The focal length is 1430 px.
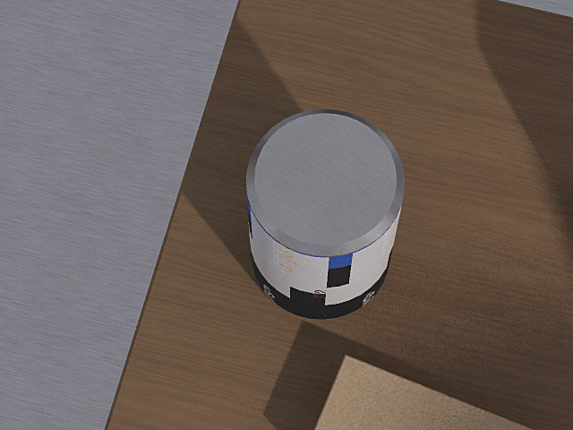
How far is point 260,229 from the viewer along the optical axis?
0.663 m

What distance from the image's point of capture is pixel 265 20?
814 mm

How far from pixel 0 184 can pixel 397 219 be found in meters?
1.099

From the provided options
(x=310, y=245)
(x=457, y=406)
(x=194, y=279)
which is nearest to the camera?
(x=310, y=245)

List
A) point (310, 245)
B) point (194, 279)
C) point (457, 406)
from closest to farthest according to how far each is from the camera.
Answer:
point (310, 245) → point (457, 406) → point (194, 279)

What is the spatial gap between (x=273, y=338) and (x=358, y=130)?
0.448ft

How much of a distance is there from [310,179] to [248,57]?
0.165 meters

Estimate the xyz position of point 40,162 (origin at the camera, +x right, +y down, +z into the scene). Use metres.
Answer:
(-0.294, -0.063, 1.705)

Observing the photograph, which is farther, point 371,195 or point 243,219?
point 243,219

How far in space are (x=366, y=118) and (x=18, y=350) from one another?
3.036 ft

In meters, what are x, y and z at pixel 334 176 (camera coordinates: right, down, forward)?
(0.022, -0.018, 0.661)

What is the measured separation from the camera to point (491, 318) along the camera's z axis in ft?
2.464

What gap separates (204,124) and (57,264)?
903mm

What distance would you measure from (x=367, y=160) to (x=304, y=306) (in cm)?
10.1

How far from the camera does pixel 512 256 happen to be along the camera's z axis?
76.3 cm

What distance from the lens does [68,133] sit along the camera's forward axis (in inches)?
67.64

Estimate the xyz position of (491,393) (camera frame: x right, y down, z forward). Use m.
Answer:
(0.106, 0.092, 0.737)

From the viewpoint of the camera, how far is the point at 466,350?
0.745 m

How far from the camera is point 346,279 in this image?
687mm

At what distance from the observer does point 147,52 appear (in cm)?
175.7

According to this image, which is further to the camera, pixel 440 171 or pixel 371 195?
pixel 440 171

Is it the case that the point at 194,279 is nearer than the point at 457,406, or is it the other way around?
the point at 457,406

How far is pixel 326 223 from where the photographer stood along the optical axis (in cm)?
65.3
